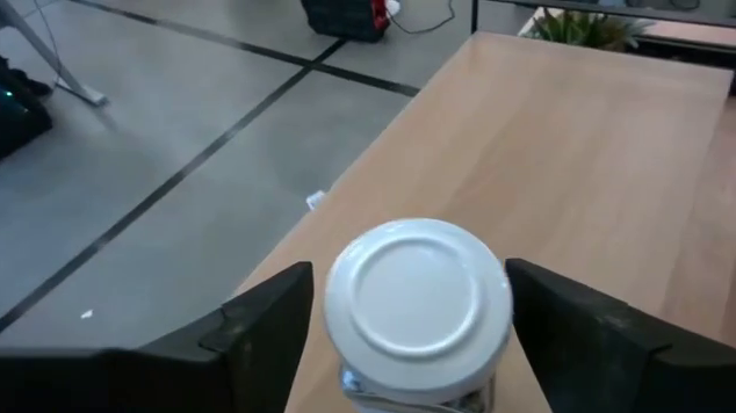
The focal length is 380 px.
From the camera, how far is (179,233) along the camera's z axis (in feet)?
5.308

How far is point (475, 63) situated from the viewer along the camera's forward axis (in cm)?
32.9

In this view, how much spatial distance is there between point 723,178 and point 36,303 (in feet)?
6.835

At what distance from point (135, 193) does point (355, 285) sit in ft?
6.826

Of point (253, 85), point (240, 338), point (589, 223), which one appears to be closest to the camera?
point (240, 338)

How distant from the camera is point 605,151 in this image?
240 mm

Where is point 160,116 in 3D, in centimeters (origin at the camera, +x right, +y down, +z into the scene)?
(-123.7, -53.7, 224.4)

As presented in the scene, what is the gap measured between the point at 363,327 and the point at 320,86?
226.0 cm

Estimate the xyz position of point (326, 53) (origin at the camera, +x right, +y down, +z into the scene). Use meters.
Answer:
(-0.271, -1.002, 2.477)

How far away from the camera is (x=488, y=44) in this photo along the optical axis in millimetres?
344

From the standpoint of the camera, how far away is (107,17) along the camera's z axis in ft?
11.052

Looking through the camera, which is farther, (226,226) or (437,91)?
(226,226)

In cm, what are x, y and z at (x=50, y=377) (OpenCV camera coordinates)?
(-3.0, 1.6, 3.5)

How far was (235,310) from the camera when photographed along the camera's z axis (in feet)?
0.240

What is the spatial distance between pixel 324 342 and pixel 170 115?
2.424m

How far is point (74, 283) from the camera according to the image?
1534 millimetres

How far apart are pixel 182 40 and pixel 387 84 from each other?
1.808 metres

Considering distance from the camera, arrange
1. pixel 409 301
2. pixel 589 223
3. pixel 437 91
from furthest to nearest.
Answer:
1. pixel 437 91
2. pixel 589 223
3. pixel 409 301

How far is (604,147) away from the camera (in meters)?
0.242

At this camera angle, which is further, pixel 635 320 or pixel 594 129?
pixel 594 129

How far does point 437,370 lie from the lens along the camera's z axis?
0.079 metres

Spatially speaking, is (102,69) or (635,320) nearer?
(635,320)

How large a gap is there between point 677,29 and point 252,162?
5.454 ft
